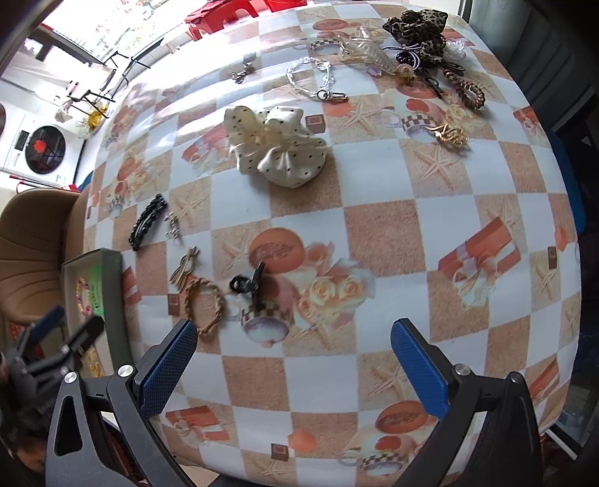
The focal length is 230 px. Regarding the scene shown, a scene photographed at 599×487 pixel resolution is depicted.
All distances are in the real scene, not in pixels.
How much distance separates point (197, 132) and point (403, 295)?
0.976 ft

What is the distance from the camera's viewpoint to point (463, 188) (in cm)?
16.8

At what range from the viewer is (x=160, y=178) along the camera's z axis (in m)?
0.255

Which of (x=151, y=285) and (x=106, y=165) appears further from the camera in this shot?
(x=106, y=165)

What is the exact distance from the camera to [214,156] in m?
0.235

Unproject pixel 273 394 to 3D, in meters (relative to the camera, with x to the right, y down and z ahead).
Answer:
(-0.019, 0.135, 0.196)

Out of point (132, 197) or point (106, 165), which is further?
point (106, 165)

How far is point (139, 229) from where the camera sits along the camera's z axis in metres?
0.249

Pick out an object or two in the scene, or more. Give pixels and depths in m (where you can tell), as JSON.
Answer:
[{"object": "cream polka-dot scrunchie", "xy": [277, 149], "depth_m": 0.187}, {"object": "coil hair tie", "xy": [467, 89]}, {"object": "leopard scrunchie", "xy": [419, 26]}, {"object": "silver chain", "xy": [310, 80]}, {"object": "braided brown bracelet", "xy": [204, 304]}, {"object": "gold brooch", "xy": [449, 135], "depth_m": 0.171}]

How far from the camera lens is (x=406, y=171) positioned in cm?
18.3

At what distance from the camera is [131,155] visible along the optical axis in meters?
0.282

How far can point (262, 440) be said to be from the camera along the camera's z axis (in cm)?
19.2

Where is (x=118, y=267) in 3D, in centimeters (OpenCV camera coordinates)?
(-24.8, 1.6, 25.8)

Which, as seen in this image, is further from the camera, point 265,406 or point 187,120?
point 187,120

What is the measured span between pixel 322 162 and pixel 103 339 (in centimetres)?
40.7

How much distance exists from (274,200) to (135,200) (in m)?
0.217

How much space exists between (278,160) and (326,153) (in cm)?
4.9

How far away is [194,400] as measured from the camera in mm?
217
